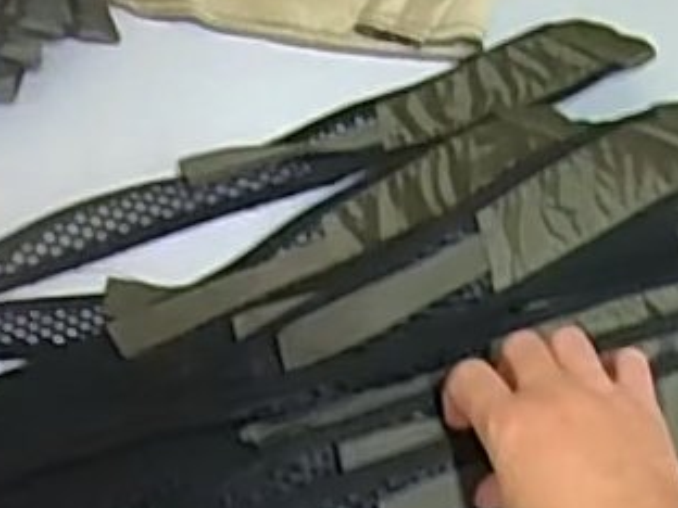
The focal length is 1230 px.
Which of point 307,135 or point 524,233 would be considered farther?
point 307,135

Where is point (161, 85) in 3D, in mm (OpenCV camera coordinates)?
(-107, -103, 769)

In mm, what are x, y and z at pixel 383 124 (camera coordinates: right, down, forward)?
(27, -77, 737)

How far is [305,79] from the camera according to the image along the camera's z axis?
0.776m

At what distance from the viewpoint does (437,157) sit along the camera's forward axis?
0.686 metres

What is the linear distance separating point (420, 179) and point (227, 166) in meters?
0.112

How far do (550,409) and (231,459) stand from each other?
0.507ft

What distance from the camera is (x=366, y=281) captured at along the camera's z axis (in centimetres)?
61.6

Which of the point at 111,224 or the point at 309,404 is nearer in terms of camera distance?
the point at 309,404

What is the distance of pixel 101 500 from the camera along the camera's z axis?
1.837 feet

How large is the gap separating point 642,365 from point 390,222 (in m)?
0.176

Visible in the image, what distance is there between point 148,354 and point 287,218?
121 mm

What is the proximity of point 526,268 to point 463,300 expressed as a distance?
3.8 centimetres

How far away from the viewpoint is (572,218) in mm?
635

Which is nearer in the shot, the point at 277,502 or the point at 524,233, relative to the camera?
the point at 277,502

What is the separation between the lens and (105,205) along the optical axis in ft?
2.236

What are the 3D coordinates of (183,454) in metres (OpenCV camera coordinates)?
(-0.071, 0.092, 0.569)

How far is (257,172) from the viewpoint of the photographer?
704 millimetres

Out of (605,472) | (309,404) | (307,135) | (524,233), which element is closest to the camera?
(605,472)

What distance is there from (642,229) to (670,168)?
0.038 meters

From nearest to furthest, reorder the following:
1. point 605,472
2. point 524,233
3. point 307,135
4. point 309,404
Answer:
point 605,472, point 309,404, point 524,233, point 307,135

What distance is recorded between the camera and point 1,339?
0.634m

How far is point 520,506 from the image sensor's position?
483mm
